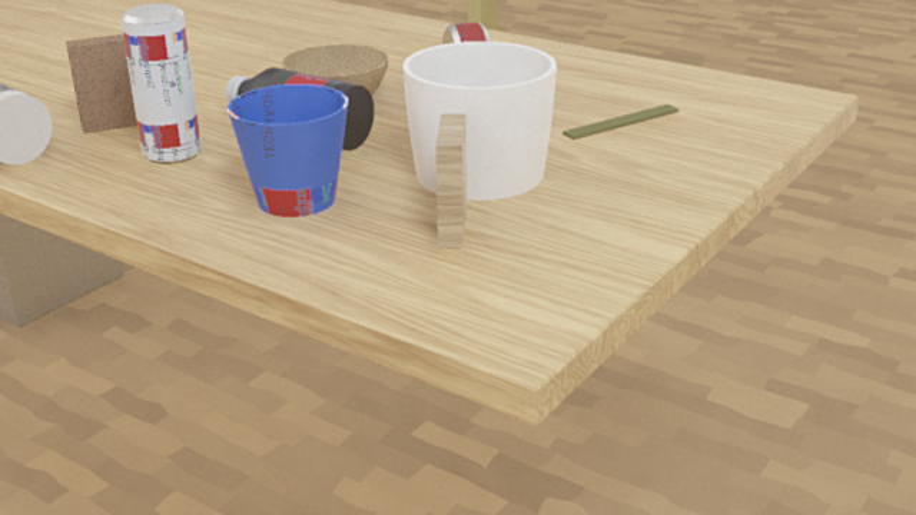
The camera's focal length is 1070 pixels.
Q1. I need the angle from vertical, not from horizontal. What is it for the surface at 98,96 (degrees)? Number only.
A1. 0

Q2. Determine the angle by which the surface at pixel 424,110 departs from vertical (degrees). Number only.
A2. 3

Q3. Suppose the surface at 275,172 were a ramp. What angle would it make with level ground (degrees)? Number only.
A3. 79

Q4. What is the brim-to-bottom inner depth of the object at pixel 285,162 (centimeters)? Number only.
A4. 8.3

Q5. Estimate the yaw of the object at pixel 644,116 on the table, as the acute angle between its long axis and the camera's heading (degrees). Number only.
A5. 58

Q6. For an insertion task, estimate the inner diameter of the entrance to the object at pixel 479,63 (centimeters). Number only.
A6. 11.9

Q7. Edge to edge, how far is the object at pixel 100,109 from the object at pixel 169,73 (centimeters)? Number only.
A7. 6.6

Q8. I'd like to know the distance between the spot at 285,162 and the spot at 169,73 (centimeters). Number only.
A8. 17.2

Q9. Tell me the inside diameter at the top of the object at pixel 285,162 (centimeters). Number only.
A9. 9.1

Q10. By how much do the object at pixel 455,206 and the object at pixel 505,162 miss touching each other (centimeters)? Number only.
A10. 1.5

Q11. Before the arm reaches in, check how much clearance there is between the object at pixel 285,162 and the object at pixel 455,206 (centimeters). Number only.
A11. 7.7

